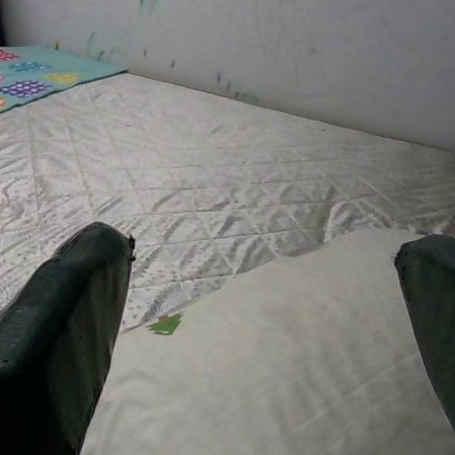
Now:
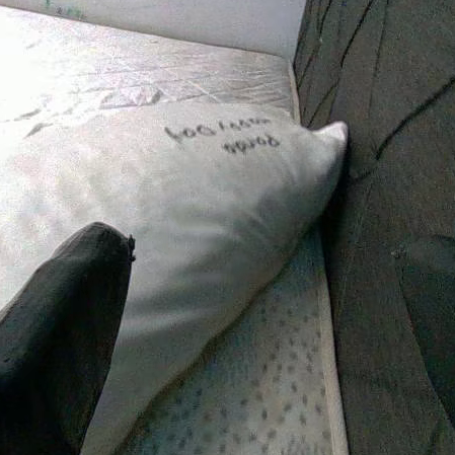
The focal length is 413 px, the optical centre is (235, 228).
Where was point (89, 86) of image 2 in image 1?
[269, 177]
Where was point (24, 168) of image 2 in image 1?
[281, 320]
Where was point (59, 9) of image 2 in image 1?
[236, 93]
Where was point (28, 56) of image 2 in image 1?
[214, 141]
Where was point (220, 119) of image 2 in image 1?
hidden
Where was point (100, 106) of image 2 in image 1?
[281, 201]
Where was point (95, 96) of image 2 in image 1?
[275, 189]
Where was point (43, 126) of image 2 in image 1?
[233, 219]
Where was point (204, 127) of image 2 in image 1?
hidden
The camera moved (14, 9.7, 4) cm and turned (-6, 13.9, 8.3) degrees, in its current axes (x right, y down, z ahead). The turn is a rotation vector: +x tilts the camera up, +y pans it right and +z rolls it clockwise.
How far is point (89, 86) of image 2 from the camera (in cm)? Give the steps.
Match in image 1: (269, 177)
Lens distortion: small
Without the rotation = (269, 177) rotated by (6, -13.9, -8.3) degrees = (157, 134)
Parallax in x = 157 - 89 = 68 px
Pixels from centre = 157 - 235 = -78 px
Depth = (focal length * move right - pixels from centre * move ahead) / parallax = (413 * 14 - (-78) * 4) / 68 = (5782 - (-312)) / 68 = 6094 / 68 = 89.6 cm
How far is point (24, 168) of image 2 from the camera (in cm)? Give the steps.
Match in image 1: (281, 320)
Lens distortion: small
Without the rotation = (281, 320) rotated by (6, -13.9, -8.3) degrees = (190, 275)
Parallax in x = 190 - 24 = 166 px
Pixels from centre = 190 - 235 = -45 px
Depth = (focal length * move right - pixels from centre * move ahead) / parallax = (413 * 14 - (-45) * 4) / 166 = (5782 - (-180)) / 166 = 5962 / 166 = 35.9 cm
